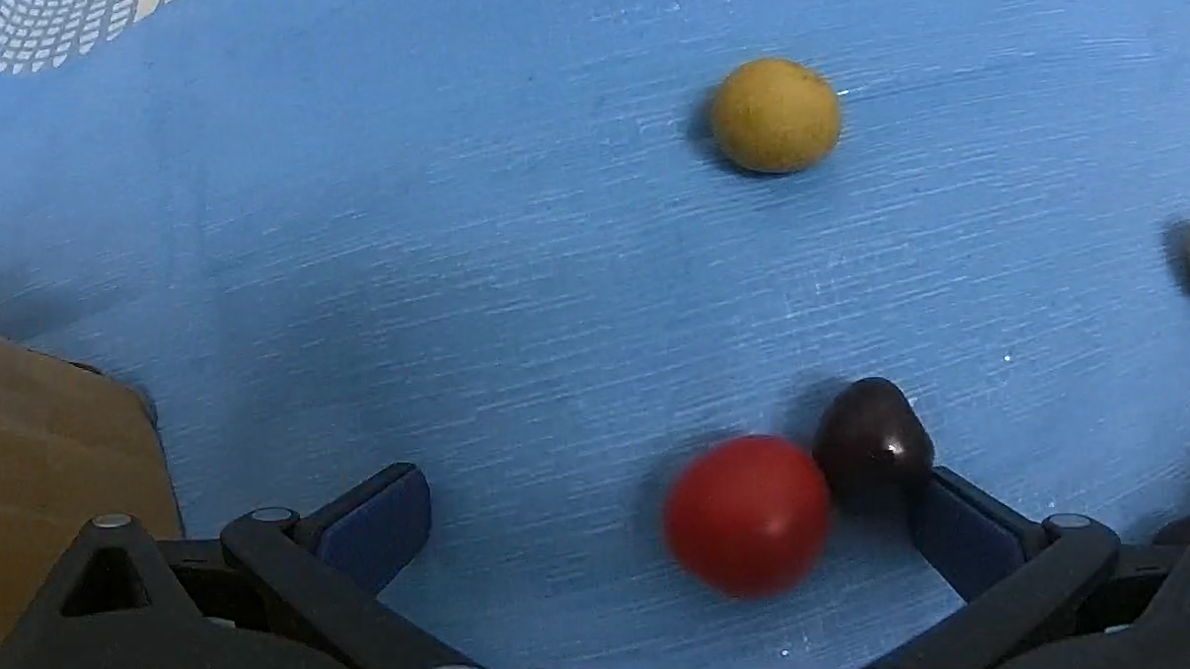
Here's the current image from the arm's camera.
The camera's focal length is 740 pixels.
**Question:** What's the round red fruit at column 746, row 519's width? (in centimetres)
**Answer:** Approximately 2.9 cm.

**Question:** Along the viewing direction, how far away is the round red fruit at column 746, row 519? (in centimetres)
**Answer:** It's 12.4 cm away.

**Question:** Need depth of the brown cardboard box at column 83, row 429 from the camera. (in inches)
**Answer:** Around 4.7 in.

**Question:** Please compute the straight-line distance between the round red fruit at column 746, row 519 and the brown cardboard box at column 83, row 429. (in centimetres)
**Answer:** Best guess: 14.1 cm.

